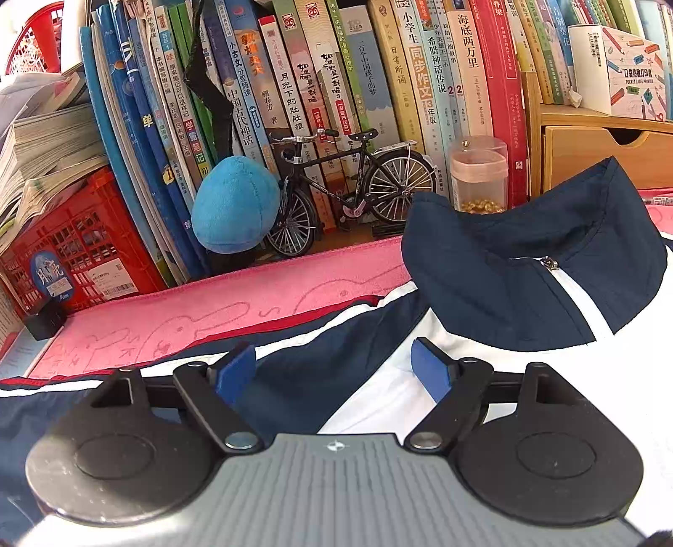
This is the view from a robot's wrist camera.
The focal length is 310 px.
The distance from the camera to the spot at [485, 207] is 248 mm.
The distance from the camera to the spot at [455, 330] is 143 mm.
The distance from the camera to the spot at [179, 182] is 237 mm.
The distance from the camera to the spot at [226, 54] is 198 mm.
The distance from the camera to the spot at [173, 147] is 219 mm.
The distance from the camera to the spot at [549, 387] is 72 mm.
